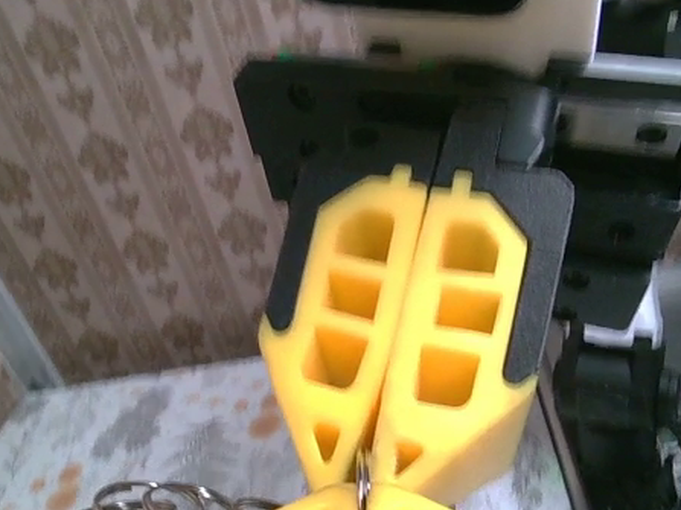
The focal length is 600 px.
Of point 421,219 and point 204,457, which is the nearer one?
point 421,219

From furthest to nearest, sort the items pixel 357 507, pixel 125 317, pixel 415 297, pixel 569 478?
pixel 125 317, pixel 569 478, pixel 415 297, pixel 357 507

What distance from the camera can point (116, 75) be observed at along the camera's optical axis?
70.8cm

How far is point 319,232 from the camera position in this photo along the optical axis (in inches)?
4.65

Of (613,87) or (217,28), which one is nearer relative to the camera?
(613,87)

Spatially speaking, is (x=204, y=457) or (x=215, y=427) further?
(x=215, y=427)

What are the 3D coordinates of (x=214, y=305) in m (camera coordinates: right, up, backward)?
(-0.180, -0.072, -0.848)

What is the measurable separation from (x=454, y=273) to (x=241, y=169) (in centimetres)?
66.4

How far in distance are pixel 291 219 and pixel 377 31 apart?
1.76 inches

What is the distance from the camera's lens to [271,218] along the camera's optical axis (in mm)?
775

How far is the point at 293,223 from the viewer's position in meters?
0.12

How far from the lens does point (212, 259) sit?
812 mm

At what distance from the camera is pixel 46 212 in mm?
800

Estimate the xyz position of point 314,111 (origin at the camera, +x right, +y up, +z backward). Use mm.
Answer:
(-6, 32, -136)

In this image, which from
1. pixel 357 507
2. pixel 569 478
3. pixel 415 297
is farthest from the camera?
pixel 569 478

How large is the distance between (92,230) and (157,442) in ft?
0.99

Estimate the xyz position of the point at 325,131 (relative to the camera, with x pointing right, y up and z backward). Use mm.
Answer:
(-3, 28, -139)

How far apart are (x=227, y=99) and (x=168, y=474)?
0.43 m

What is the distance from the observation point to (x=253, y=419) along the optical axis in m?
0.69

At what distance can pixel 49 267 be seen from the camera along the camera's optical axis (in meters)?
0.84

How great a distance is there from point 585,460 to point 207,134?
1.785 feet

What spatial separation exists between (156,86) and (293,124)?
0.63 meters

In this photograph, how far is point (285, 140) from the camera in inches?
5.68
